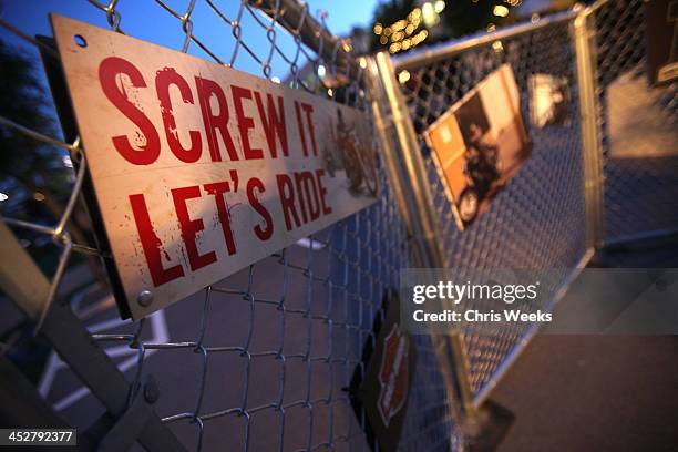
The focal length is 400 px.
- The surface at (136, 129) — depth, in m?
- The z-distance from the camera to the surface at (136, 129) is 0.803 m.
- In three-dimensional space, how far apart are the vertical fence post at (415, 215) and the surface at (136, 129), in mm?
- A straight line from the vertical fence post at (415, 215) to the surface at (136, 129) would be 1119 mm long.
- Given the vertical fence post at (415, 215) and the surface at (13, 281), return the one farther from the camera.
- Of the vertical fence post at (415, 215) and the surface at (13, 281), the one farther from the camera is the vertical fence post at (415, 215).
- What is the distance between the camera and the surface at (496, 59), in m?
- In camera coordinates, the surface at (496, 59) has a depth of 2.202 m.
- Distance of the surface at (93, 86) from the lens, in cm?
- The surface at (93, 86) is at a depth of 75.0 cm.
